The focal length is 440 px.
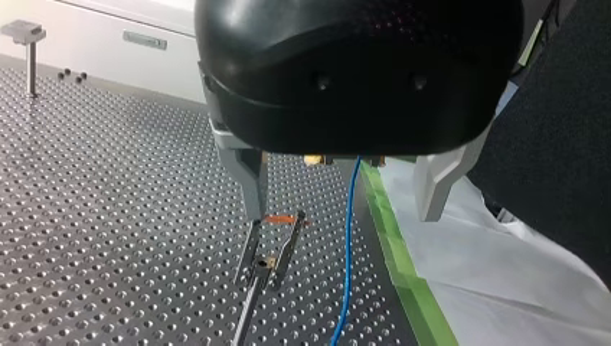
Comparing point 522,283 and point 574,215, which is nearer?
point 522,283

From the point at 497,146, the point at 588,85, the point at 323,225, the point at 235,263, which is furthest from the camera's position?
the point at 497,146

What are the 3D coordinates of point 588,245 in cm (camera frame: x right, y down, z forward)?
(48.6, 10.3, 76.8)

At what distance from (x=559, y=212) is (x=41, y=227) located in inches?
32.01

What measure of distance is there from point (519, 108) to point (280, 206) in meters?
0.570

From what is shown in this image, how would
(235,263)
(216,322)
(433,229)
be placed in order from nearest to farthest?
1. (216,322)
2. (235,263)
3. (433,229)

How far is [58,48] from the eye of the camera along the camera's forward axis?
117.8 centimetres

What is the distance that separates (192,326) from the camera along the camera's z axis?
38.7 centimetres

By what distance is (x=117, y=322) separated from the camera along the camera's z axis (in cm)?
36.9

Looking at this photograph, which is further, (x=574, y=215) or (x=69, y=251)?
(x=574, y=215)

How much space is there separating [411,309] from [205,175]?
1.102ft

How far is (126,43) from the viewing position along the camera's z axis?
1.205 meters

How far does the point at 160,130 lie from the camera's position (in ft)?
2.349

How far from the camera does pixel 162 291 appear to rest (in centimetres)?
41.3

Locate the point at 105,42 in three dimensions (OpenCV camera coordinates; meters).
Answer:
(-0.555, -0.392, 1.194)

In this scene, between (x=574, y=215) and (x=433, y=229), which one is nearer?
(x=433, y=229)

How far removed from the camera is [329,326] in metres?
0.437

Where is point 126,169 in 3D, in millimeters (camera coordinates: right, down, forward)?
(-245, -23, 583)

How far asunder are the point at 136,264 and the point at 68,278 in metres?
0.060

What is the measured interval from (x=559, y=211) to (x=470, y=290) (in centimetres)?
35.0

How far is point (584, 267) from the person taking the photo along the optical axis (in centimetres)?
76.1

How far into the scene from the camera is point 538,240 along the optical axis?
32.40 inches

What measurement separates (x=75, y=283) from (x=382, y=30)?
406 mm
